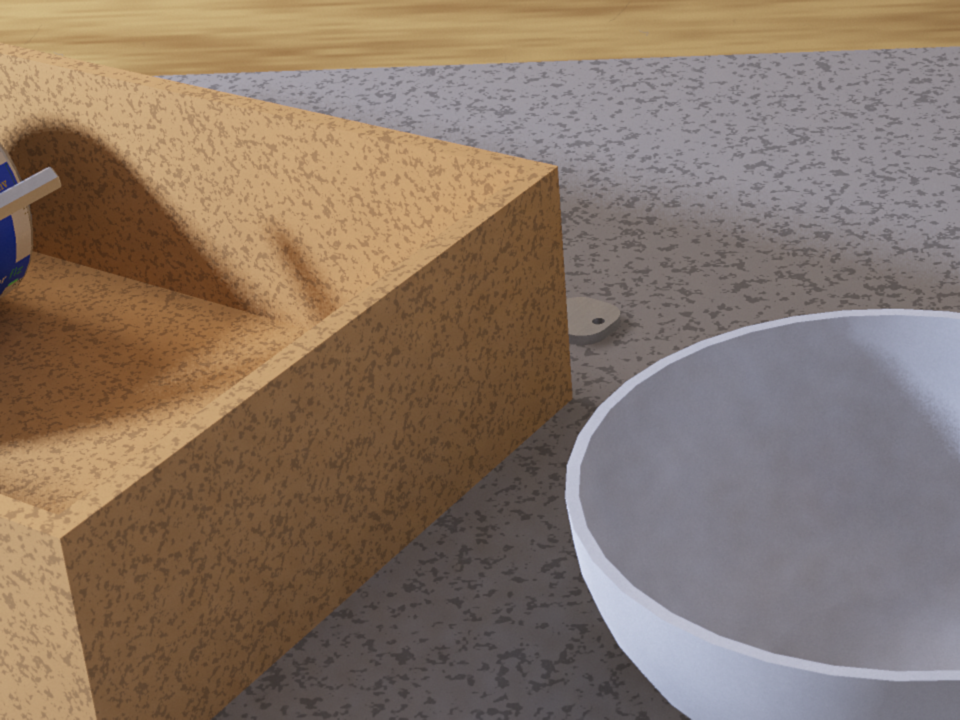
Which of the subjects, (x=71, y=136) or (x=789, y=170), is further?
(x=789, y=170)

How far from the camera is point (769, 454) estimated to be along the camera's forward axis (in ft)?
1.912

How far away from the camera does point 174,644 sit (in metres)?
0.536

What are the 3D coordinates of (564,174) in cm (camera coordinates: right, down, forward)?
(2.9, -6.4, 79.7)

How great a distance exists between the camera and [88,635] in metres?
0.508

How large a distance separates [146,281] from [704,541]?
24.9 centimetres

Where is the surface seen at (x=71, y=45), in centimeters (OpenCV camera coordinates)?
(-20.4, -15.7, 114.9)

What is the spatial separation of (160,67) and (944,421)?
0.654m

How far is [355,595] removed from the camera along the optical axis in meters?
0.594

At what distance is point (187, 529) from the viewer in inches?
20.85

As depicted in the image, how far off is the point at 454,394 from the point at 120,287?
172 millimetres

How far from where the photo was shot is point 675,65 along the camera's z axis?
871 millimetres

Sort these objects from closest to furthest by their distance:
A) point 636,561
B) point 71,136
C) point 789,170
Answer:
point 636,561
point 71,136
point 789,170

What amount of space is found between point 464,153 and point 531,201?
0.030 meters

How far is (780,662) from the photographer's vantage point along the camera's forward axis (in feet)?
1.511

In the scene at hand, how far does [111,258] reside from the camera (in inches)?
29.47

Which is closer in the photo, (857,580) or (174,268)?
(857,580)

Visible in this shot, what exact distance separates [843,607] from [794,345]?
0.067 meters

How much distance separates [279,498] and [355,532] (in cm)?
3.7

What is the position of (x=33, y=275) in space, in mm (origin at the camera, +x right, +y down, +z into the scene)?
(-146, -28, 755)

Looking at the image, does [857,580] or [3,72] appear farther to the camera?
[3,72]

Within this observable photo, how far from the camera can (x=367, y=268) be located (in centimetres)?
68.3

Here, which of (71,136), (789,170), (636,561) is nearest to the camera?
(636,561)
